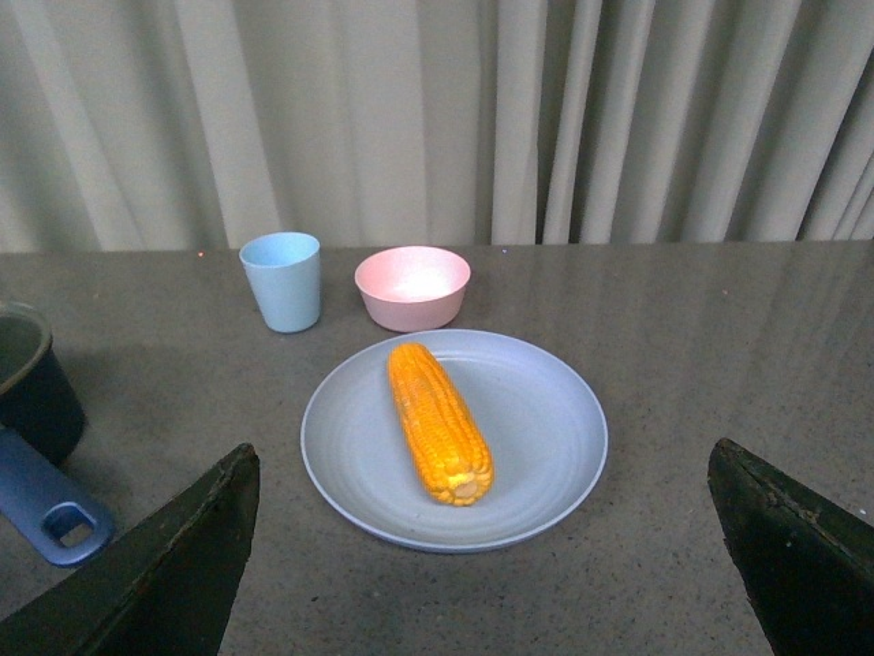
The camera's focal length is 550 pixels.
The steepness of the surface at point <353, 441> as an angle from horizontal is 15 deg.
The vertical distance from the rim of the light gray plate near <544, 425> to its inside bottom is 2.2 cm.
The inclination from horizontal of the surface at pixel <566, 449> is 21 deg.
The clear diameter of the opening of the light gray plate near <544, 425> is 21.0 cm.
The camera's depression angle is 33 deg.
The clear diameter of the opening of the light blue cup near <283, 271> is 6.8 cm.
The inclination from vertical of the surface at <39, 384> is 5 deg.
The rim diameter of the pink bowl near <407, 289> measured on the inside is 10.8 cm.
